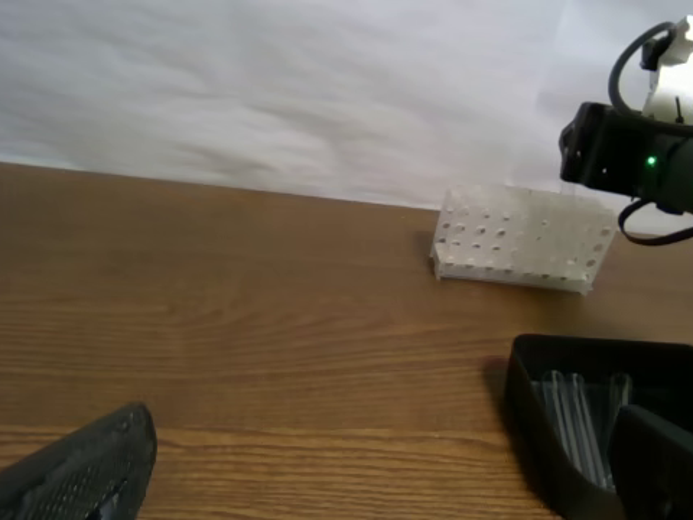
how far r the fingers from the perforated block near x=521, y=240 About 0.427 m straight-line.
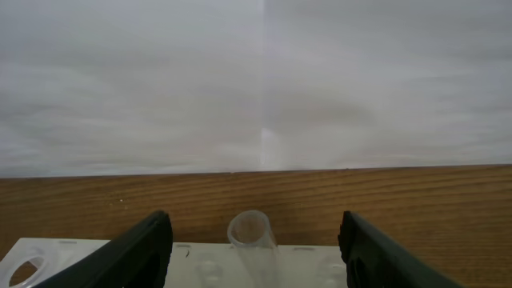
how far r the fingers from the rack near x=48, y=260 About 0.114 m straight-line.
